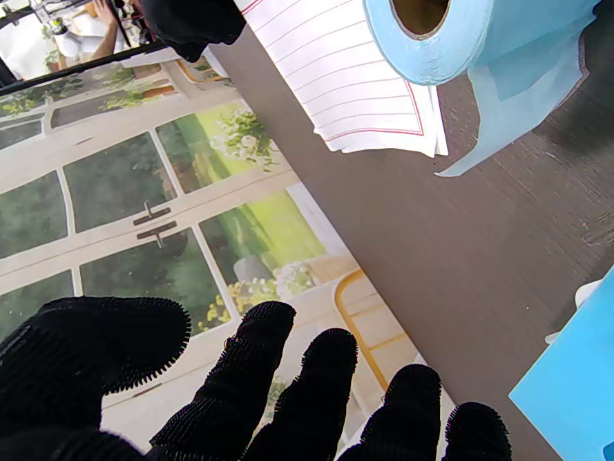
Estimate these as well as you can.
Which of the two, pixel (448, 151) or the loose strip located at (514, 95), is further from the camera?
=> Pixel (448, 151), I'd say.
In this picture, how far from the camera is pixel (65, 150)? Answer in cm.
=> It's 77.6 cm away.
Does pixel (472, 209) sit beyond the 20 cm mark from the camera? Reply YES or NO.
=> YES
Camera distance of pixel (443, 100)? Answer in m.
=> Pixel (443, 100) sits about 0.282 m away.
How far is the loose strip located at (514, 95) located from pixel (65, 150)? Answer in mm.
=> Looks like 868 mm.
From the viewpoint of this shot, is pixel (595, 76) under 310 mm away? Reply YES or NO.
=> YES
